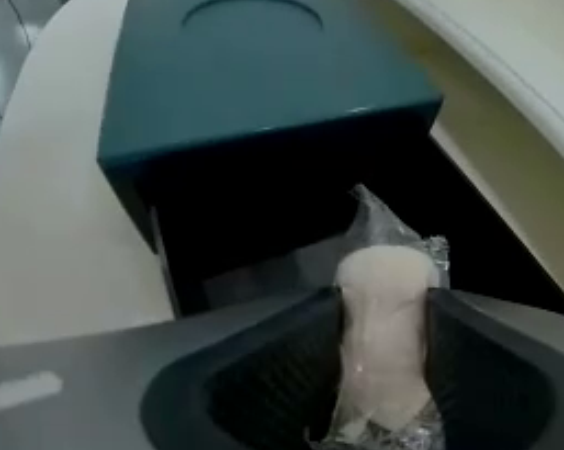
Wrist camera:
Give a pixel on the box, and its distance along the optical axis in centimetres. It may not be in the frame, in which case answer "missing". x=260, y=75, 15.4 cm
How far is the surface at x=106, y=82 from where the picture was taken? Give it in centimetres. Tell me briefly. 27.2 cm or so.
